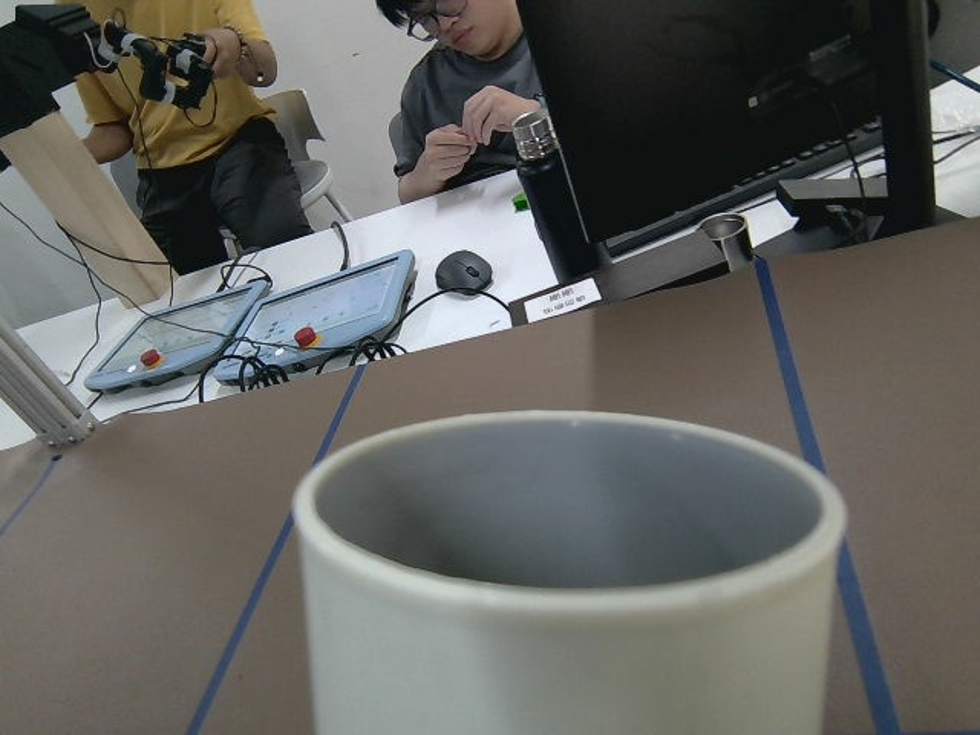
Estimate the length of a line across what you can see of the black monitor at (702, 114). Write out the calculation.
Physical span ≈ 30.8 cm
Edge pixels: (552, 121), (927, 104)
Apparent span = √((927 - 552)² + (121 - 104)²) = 375 px
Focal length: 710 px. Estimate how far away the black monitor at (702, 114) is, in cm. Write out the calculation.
Depth = focal length × physical span / apparent span = 710 × 30.8 / 375 = 58.3 cm
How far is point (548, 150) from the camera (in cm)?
77.0
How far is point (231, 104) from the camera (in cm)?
180.6
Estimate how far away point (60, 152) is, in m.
1.362
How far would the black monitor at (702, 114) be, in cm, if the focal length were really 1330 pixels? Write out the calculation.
Depth = focal length × physical span / apparent span = 1330 × 30.8 / 375 = 109.2 cm
